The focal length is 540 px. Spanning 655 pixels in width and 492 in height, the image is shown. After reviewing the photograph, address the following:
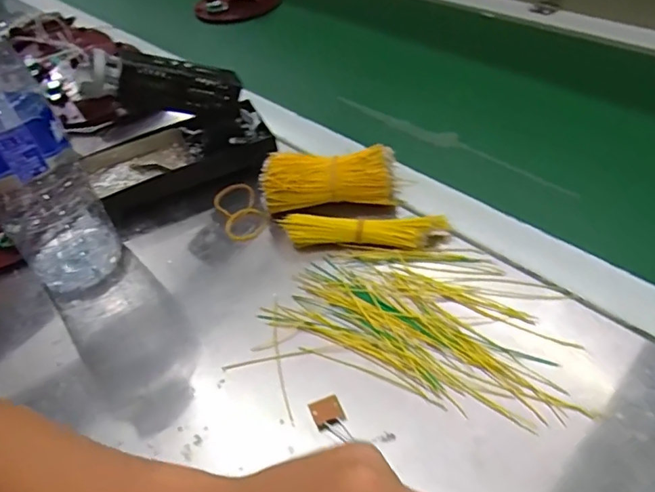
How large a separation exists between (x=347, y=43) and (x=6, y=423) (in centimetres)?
69.7

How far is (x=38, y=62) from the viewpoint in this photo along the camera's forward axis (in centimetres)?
65.8

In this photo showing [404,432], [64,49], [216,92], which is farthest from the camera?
[64,49]

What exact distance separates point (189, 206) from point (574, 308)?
12.46 inches

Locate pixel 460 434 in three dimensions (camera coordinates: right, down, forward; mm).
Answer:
(70, 100, 286)

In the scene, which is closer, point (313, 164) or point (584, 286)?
point (584, 286)

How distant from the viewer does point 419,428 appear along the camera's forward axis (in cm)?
29.1

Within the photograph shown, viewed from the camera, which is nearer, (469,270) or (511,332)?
(511,332)

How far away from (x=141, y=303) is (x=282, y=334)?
147mm

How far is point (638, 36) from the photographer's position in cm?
59.7

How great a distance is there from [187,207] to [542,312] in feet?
0.988

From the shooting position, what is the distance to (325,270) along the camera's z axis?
1.252ft

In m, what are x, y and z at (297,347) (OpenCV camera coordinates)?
(-0.019, 0.063, 0.339)

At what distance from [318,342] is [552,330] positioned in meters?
0.142

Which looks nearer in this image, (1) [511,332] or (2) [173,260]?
(1) [511,332]

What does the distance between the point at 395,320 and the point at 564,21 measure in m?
0.476

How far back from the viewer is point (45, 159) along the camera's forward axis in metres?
0.341

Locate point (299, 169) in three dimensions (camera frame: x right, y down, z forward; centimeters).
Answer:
(-2.1, -5.9, 41.3)

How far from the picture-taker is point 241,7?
29.63 inches

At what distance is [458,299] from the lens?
13.75 inches

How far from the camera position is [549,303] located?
13.30 inches

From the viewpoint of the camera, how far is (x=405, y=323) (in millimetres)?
336

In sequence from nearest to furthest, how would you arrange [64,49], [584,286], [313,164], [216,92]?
[584,286]
[313,164]
[216,92]
[64,49]
